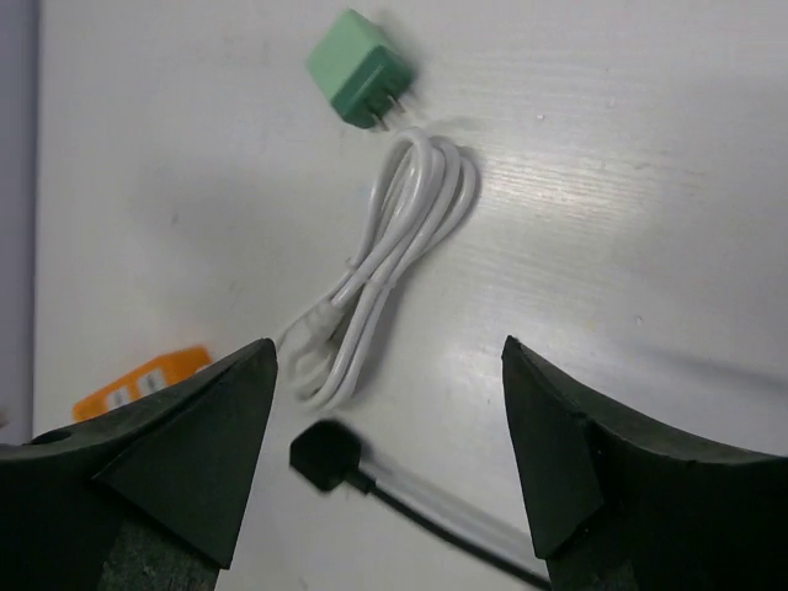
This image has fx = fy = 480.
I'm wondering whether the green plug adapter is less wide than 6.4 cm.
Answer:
yes
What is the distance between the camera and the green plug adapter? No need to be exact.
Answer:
roughly 24 cm
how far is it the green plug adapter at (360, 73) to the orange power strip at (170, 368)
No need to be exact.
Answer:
roughly 24 cm
